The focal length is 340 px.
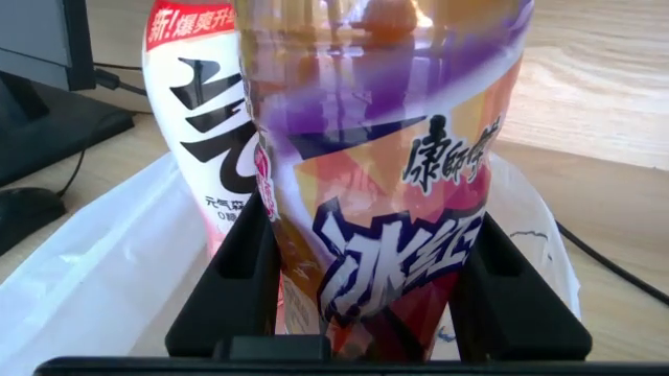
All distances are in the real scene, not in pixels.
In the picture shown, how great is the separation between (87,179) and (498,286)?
0.355 meters

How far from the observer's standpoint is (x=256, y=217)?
97 millimetres

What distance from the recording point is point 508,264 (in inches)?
3.26

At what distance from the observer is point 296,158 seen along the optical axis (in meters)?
0.067

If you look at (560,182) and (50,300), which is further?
(560,182)

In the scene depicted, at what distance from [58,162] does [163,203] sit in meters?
0.241

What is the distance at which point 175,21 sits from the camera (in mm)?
91

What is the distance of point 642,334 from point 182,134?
260 millimetres

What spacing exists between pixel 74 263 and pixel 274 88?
140mm

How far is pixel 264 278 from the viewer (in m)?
0.080

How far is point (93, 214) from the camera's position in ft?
0.556

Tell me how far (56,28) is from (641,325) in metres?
0.379

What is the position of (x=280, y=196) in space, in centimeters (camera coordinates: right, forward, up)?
(-1.2, 7.5, -0.2)

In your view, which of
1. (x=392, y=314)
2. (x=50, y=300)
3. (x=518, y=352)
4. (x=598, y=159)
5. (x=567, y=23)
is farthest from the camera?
(x=598, y=159)

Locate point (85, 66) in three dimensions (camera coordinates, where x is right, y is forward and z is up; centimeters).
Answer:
(-15.4, 21.0, 7.6)

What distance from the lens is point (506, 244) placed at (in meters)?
0.087

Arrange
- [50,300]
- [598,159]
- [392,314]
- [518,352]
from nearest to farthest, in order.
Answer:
[518,352] < [392,314] < [50,300] < [598,159]

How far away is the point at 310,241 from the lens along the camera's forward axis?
0.076m

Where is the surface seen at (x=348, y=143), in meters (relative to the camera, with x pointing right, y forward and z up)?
(0.003, 0.062, 0.008)

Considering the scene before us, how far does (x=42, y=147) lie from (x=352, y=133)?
15.69 inches

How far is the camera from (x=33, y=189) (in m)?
0.268

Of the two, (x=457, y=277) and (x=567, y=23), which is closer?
(x=457, y=277)
